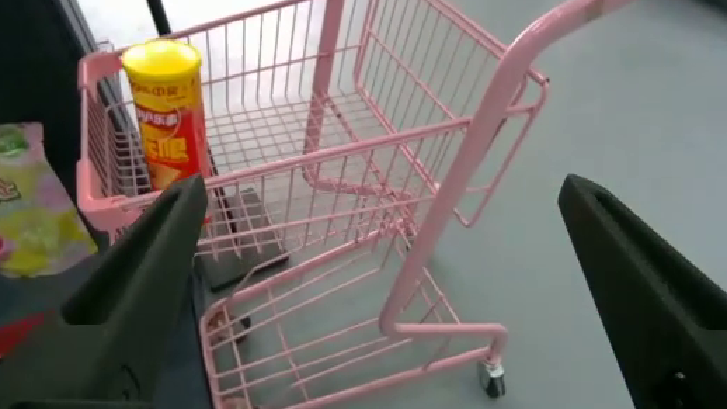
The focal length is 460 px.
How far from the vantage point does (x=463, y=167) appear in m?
0.497

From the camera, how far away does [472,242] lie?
139.5cm

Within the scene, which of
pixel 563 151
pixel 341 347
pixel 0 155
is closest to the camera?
pixel 0 155

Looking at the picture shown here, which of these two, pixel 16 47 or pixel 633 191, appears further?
pixel 633 191

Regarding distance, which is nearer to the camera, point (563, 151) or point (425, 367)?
point (425, 367)

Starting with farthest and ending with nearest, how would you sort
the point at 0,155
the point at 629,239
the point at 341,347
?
1. the point at 341,347
2. the point at 0,155
3. the point at 629,239

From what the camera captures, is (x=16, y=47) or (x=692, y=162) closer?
(x=16, y=47)

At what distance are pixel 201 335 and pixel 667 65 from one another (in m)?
2.224

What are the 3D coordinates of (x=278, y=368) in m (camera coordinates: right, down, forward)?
(-0.193, 0.367, 1.012)

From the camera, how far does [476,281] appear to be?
4.307 ft

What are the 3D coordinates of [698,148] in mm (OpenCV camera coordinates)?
(1232, -207, 1749)

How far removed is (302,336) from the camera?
109.6 centimetres

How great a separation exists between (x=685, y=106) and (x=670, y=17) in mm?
720

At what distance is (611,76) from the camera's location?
6.623ft

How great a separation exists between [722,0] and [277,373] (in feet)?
8.903

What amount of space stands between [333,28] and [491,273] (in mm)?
868

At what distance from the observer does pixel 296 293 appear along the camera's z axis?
118.2 centimetres

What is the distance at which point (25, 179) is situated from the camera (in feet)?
1.714

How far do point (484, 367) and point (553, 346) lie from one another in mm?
228

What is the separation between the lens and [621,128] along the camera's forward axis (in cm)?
179.2

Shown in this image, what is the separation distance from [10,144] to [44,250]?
0.149 m

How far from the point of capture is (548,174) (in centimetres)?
159.8

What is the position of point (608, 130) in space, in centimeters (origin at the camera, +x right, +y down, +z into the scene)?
(92.1, -28.0, 178.0)
